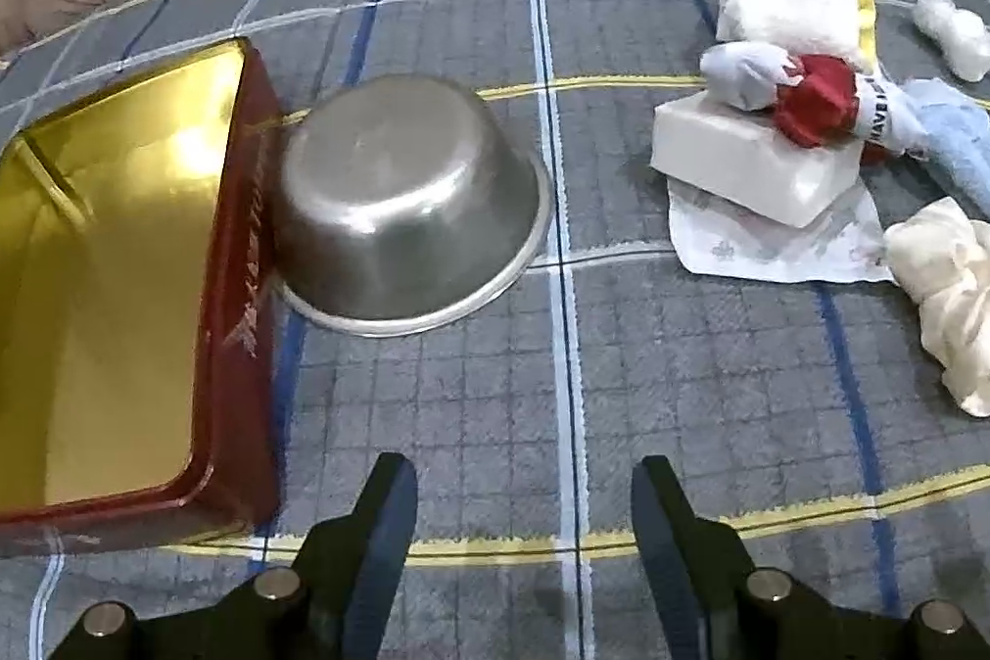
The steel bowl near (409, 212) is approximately eleven centimetres in width.
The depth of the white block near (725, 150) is twenty-one centimetres.
